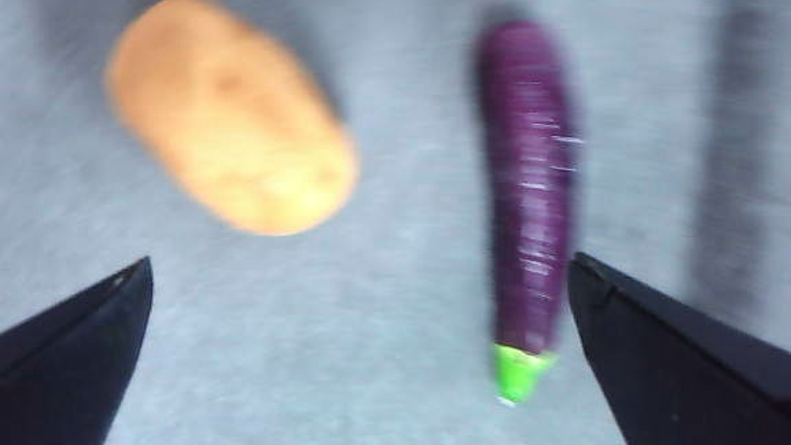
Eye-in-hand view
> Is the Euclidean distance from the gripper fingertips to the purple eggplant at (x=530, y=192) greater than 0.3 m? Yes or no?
no
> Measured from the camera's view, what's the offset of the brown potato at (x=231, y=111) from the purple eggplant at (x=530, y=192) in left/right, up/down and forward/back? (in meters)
left 0.112 m, then up 0.030 m, then back 0.068 m
